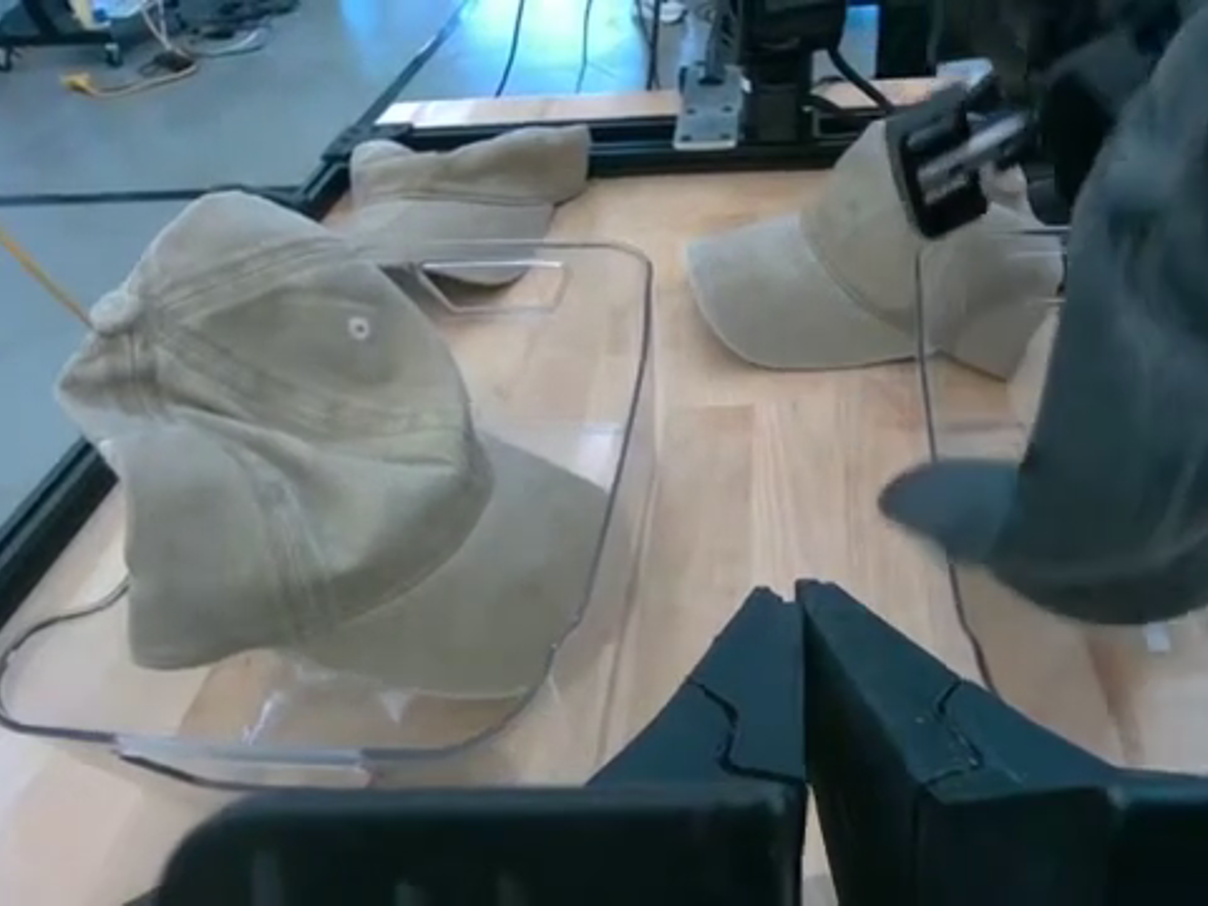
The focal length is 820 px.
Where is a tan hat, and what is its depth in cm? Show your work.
Position in the image: (366, 539)
Opposite edges: (99, 306), (489, 695)
Span in the image = √((489 − 99)² + (695 − 306)²) = 551 px
Physical span ≈ 18.6 cm
Depth = focal length × physical span / span in the image = 820 × 18.6 / 551 = 27.7 cm
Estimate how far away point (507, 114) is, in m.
0.77
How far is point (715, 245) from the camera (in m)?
0.50
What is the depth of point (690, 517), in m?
0.40
